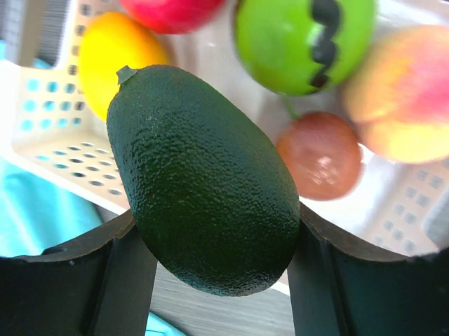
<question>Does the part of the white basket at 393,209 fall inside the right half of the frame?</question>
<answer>yes</answer>
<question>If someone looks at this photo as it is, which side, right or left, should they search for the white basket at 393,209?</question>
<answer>right</answer>
